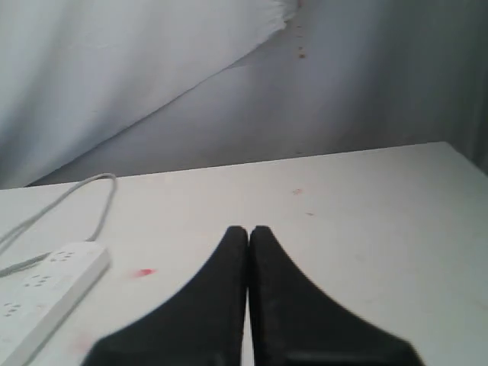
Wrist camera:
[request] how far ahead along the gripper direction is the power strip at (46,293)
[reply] Approx. 23.2 centimeters.
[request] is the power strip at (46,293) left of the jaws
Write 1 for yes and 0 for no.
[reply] 1
